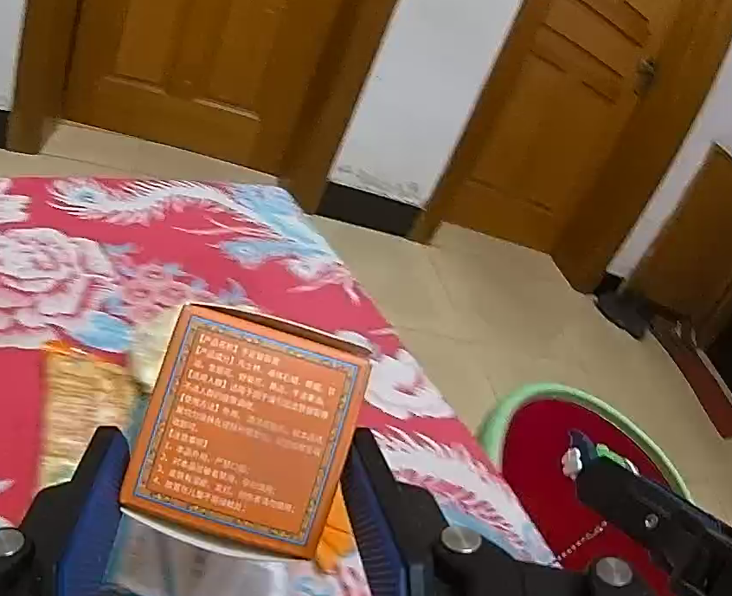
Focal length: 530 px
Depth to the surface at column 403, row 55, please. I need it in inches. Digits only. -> 55.9
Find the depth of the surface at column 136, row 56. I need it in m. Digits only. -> 1.460
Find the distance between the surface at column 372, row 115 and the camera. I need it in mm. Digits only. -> 1522
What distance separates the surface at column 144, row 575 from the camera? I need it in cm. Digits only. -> 14.5
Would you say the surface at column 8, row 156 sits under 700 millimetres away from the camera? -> No.
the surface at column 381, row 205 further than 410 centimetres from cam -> No.
